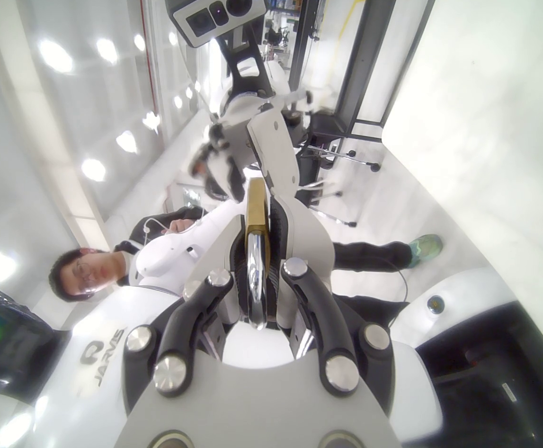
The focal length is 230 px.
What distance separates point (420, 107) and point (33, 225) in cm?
390.5

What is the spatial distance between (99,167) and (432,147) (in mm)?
4433

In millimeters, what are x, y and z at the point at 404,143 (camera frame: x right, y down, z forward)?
(262, -158, 445)

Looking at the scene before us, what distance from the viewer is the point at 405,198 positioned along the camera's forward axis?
1.334 metres

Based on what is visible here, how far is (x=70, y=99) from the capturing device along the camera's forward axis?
2.794 metres

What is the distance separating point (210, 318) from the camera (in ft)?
0.254

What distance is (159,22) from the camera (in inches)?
142.86

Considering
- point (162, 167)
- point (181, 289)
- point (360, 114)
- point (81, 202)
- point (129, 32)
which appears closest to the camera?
point (181, 289)

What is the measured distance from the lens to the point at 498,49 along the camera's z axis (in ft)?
0.850

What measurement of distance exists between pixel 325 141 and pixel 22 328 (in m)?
1.761

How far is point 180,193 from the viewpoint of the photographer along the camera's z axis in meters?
4.512

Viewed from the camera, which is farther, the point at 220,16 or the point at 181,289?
the point at 181,289

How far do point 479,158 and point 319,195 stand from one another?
7.533 ft

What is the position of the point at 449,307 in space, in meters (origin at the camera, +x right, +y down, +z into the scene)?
(0.452, 0.211, 0.572)

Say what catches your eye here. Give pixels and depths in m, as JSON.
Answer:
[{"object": "brass padlock", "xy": [256, 201], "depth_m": 0.119}]

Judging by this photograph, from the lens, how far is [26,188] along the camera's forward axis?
7.986ft

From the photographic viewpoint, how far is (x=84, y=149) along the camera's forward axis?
317.1 cm

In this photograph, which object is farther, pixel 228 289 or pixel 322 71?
pixel 322 71
